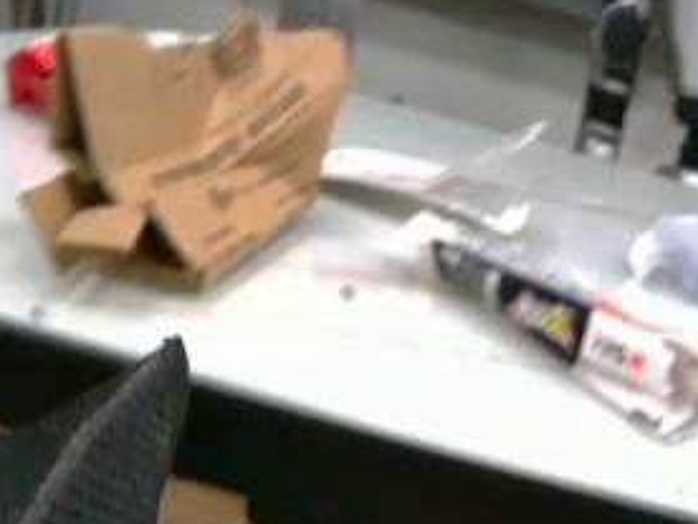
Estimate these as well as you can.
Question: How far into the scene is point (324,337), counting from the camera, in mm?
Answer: 390mm

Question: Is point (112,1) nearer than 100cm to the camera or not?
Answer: no

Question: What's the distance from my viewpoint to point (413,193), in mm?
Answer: 603mm

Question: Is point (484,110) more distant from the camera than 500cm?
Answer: no

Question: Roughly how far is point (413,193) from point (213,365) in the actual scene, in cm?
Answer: 28.5cm

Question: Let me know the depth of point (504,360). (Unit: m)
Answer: 0.401m

